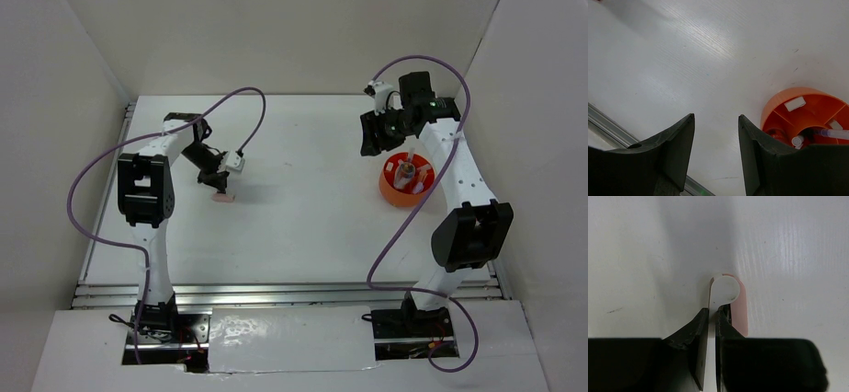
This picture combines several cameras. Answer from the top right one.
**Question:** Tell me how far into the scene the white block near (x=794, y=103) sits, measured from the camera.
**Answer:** 256 millimeters.

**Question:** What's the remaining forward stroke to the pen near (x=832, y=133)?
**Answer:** 14 millimeters.

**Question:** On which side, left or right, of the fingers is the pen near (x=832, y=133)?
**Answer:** Right.

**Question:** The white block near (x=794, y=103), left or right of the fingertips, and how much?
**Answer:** Right 122 millimeters.

